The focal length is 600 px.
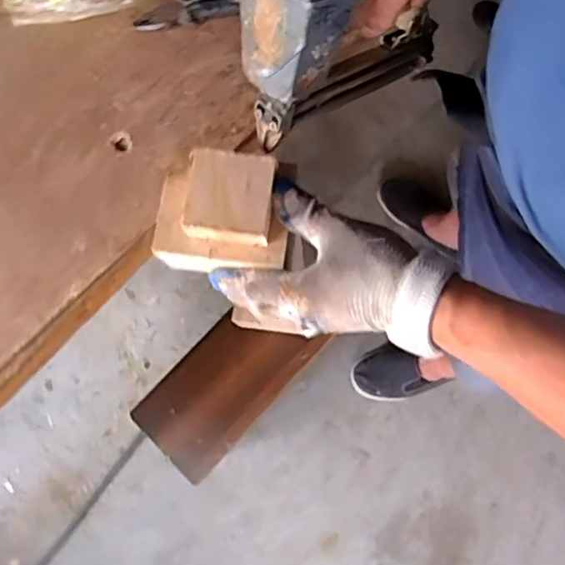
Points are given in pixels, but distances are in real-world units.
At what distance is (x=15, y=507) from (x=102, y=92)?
37.87 inches

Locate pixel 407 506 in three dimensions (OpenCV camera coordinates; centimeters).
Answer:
(25.7, 44.2, 126.5)

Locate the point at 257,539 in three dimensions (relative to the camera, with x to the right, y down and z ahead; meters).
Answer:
(-0.044, 0.505, 1.298)

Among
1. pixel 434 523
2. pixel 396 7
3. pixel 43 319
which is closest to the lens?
pixel 396 7

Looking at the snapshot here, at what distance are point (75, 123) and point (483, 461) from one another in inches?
41.56

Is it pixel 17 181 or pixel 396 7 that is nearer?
pixel 396 7

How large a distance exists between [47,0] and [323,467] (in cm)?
101.1

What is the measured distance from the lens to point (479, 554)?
1.240 m

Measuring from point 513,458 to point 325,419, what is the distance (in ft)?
1.324

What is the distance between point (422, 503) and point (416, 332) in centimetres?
96.5

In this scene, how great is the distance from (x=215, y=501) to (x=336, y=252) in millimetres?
1010

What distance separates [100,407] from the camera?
4.344 feet

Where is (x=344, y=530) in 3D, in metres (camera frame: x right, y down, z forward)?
(0.130, 0.487, 1.278)

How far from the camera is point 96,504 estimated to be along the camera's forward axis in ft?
4.315

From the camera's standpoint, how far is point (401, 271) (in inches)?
16.22

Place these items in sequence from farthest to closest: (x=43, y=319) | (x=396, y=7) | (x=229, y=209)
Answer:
(x=43, y=319)
(x=229, y=209)
(x=396, y=7)

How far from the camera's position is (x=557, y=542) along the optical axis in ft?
4.072

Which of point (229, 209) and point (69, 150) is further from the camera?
point (69, 150)

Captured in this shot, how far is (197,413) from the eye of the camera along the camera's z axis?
1.092 m

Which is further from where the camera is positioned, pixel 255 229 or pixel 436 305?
pixel 255 229

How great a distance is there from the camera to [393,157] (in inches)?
51.66

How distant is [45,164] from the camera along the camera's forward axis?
2.194 feet

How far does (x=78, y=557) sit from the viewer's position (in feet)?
4.266
